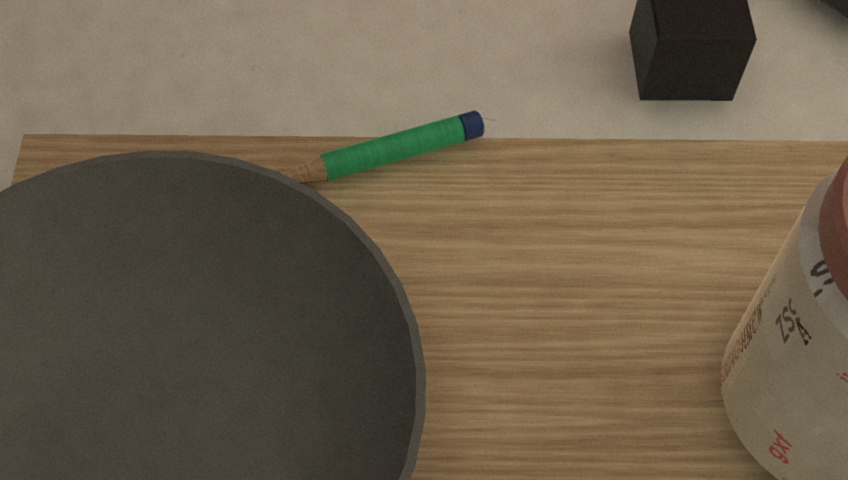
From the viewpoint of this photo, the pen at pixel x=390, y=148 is 16.2 inches away.
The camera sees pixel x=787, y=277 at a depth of 11.9 inches.
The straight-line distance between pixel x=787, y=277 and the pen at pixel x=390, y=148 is 6.6 inches.
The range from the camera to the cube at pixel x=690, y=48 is 16.3 inches.
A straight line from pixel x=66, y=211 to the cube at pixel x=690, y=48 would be 9.4 inches long.
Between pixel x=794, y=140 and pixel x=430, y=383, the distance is 7.2 inches.
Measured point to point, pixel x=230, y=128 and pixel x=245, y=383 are 4.5 inches apart.
